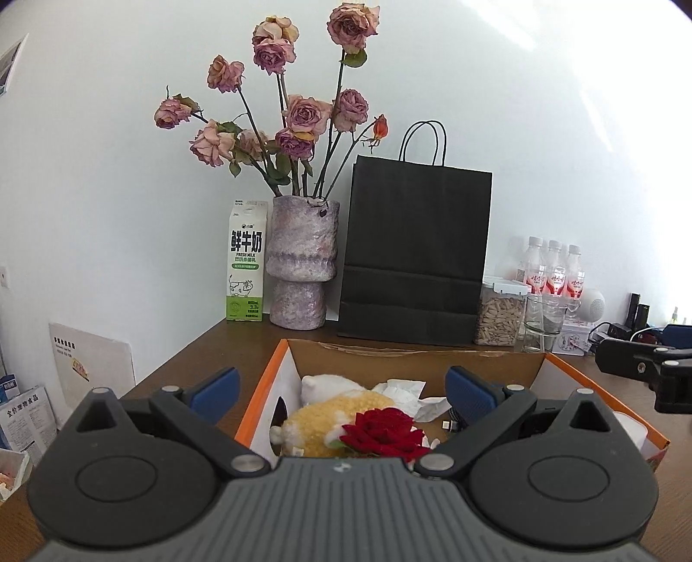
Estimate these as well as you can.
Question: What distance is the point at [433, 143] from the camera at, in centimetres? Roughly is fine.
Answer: It's 60 cm away.

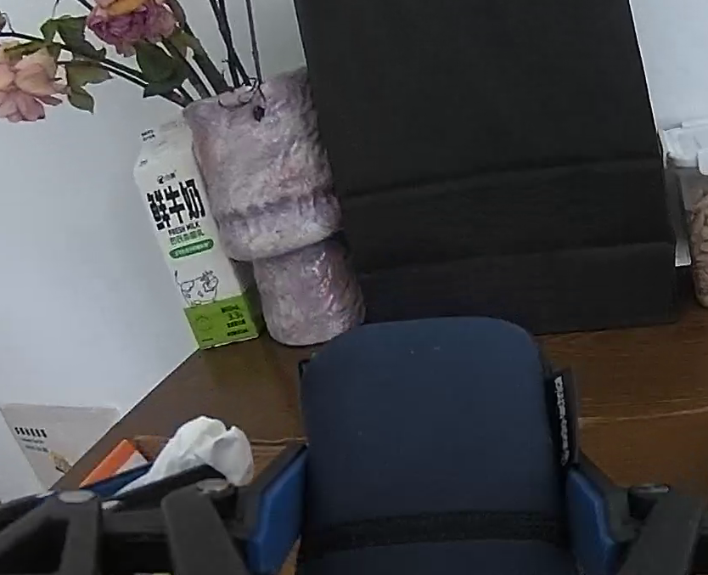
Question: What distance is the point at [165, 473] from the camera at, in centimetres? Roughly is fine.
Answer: It's 19 cm away.

